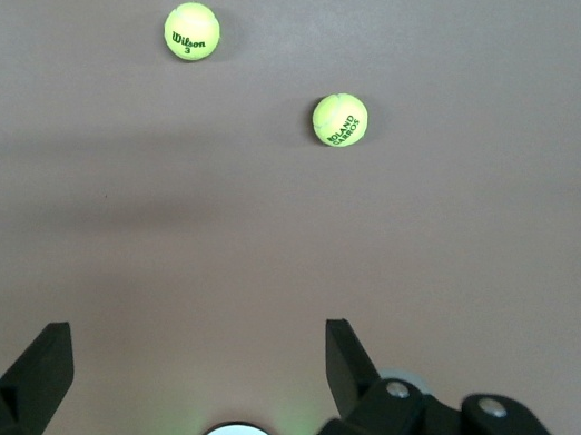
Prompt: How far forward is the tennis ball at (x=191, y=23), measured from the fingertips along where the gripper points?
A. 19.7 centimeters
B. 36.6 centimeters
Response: B.

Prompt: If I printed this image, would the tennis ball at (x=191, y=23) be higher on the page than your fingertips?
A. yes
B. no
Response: A.

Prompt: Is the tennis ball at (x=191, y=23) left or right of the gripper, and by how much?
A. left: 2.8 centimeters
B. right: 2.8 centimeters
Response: A.

